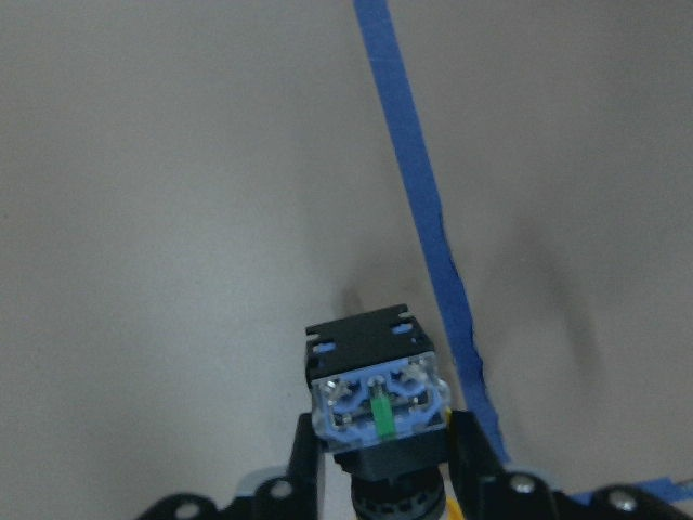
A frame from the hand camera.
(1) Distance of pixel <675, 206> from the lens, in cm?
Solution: I'd say 15.3 cm.
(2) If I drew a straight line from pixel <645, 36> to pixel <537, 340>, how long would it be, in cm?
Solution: It's about 9.7 cm.
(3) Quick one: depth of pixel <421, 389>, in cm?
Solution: Close to 13.1 cm.
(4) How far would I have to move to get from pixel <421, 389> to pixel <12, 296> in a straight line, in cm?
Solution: That's roughly 16.3 cm.
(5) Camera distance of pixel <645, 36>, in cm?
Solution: 14.5 cm from the camera.
